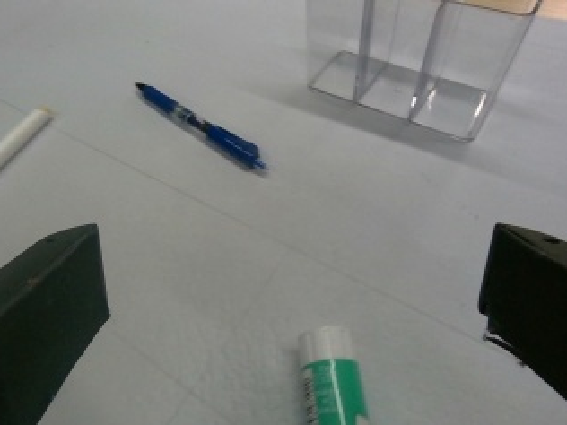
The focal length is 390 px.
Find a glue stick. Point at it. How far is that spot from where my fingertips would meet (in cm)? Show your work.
Where the fingertips would meet: at (286, 237), depth: about 11.2 cm
Glue stick: at (334, 398), depth: about 15.3 cm
Forward = object depth - fingertip depth = 15.3 - 11.2 = 4.1 cm
Right of the fingertips: about 2.2 cm
Down from the fingertips: about 6.6 cm
Straight-line distance = sqrt(forward^2 + right^2 + down^2) = sqrt(4.1^2 + 2.2^2 + 6.6^2) = 8.1 cm
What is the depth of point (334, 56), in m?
0.282
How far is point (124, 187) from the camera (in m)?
0.267
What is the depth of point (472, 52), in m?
0.213
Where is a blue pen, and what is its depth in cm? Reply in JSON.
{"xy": [241, 149], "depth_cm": 26.3}
